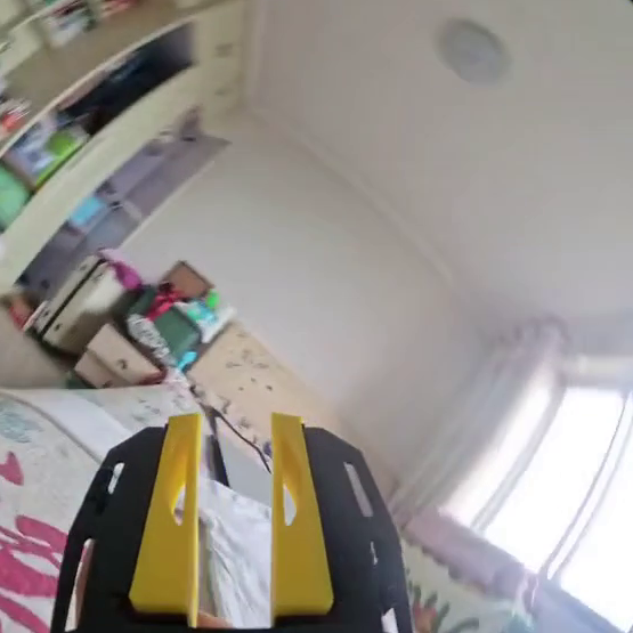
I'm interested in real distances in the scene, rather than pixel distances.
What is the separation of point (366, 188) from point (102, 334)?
10.596 feet

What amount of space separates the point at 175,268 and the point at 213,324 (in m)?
0.72

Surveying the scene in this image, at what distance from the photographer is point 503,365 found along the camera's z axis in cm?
338.5

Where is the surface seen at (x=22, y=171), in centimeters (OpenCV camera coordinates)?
(-202.1, -128.9, 166.9)

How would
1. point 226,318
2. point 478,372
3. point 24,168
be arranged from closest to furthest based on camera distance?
point 24,168 → point 226,318 → point 478,372

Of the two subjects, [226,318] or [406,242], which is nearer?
[226,318]

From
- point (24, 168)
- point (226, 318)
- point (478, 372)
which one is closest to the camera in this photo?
point (24, 168)

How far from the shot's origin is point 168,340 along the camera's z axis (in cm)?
241.1

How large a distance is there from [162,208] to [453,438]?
3768mm

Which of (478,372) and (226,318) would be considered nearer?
(226,318)

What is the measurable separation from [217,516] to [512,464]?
10.001ft

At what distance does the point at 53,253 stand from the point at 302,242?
2598mm

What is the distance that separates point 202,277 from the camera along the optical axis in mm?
3032

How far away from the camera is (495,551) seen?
135.1 centimetres

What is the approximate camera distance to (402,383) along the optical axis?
3.48m

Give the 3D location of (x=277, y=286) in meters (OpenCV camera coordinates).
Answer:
(-0.380, -0.303, 3.281)

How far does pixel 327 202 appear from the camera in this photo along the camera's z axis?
367.0 cm

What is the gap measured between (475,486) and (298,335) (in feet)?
7.17

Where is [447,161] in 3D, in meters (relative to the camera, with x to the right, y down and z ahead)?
(1.271, -1.501, 2.888)

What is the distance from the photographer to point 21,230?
6.193ft

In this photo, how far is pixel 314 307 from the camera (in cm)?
335.2

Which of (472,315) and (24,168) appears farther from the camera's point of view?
(472,315)

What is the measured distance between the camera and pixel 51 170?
187.6cm
